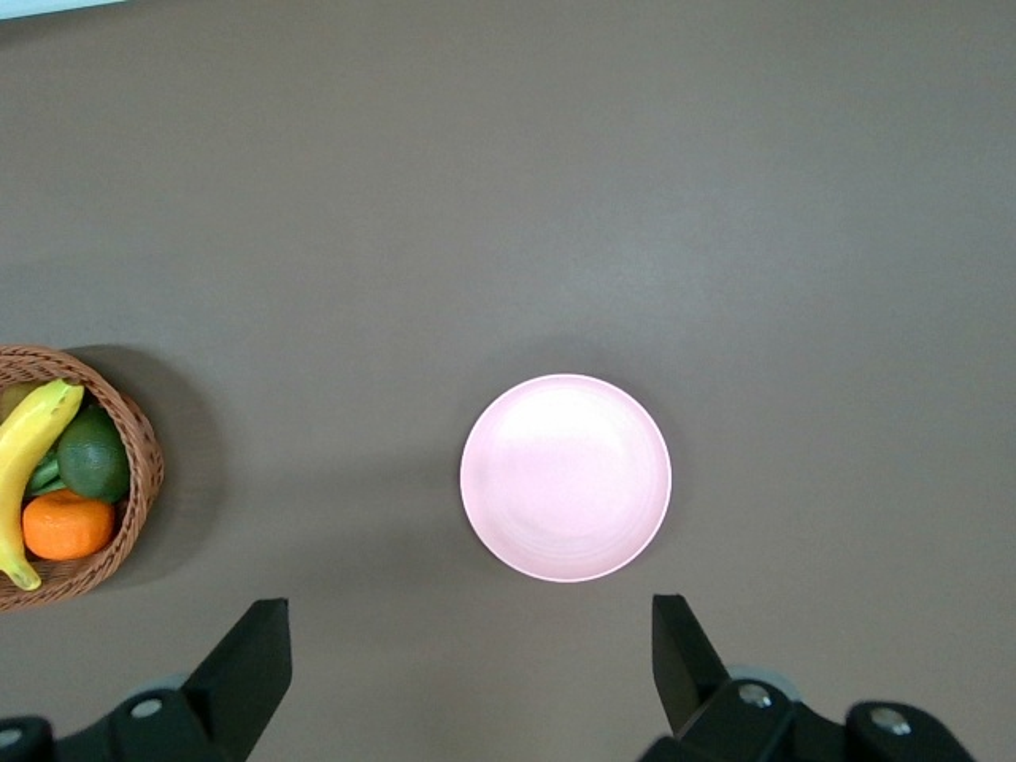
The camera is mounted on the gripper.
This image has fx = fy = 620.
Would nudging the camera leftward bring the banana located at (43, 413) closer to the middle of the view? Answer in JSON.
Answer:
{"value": "yes"}
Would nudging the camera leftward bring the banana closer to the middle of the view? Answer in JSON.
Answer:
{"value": "yes"}
